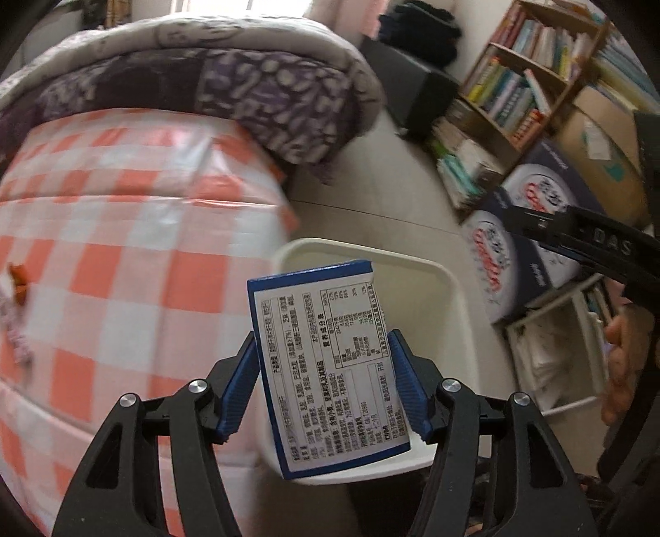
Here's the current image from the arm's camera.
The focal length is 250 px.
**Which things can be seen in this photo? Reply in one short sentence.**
There is a printed box held by a gripper, a pale bin, a checked tablecloth, patterned bedding, shelves of books, cardboard boxes and part of a hand.

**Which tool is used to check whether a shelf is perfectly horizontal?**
A spirit level

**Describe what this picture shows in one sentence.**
A black gripper with blue pads holds a blue-edged box covered in printed text over a pale bin, beside a table with a checked cloth in a cluttered room.

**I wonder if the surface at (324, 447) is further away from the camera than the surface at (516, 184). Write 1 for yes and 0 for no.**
0

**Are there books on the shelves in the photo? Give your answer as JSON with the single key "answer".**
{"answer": "yes"}

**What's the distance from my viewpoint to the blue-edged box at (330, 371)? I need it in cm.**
9.7

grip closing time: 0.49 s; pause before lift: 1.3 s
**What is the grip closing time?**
0.49 s

